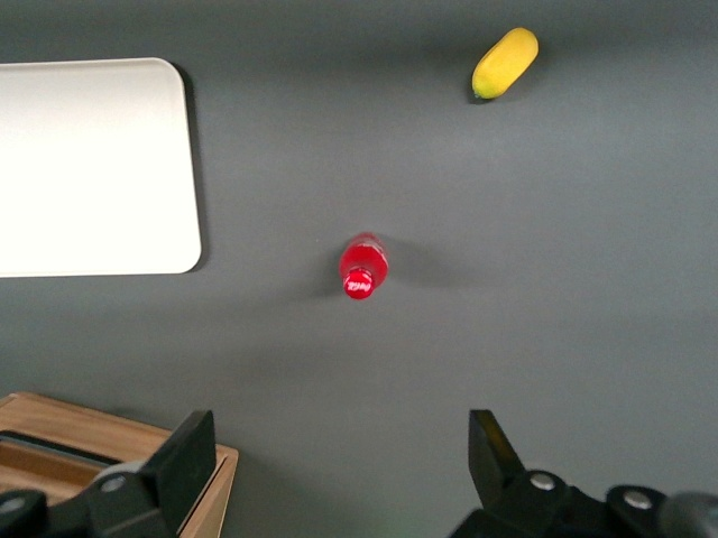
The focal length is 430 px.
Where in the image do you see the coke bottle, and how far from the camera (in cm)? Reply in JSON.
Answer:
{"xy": [364, 266], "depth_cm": 40.0}

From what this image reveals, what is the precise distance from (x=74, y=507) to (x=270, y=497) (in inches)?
24.67

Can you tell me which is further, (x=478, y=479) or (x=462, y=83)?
(x=462, y=83)

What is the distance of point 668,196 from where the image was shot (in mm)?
537

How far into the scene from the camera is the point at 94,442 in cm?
56.1

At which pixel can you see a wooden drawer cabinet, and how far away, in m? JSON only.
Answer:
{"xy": [102, 453], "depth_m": 0.546}

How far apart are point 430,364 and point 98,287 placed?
1.524ft

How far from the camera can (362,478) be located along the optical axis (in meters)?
0.631

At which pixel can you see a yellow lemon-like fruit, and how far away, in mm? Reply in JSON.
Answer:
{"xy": [505, 62], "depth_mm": 469}

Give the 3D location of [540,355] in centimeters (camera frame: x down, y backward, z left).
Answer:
(11.8, -58.5, -23.9)

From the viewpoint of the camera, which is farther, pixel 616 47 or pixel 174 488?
pixel 616 47

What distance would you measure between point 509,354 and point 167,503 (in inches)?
21.23

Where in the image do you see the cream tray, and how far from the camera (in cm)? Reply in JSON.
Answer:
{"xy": [93, 165], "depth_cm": 54.9}

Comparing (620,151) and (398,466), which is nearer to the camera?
(620,151)

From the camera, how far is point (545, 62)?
510 mm

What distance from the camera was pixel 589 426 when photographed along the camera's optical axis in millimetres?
605

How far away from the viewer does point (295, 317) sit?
58.4 cm

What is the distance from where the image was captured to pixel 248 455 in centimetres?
62.9

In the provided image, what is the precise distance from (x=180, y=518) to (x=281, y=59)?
516mm

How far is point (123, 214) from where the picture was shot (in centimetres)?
56.1

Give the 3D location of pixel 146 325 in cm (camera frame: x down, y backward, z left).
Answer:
(7.8, -59.3, 30.0)
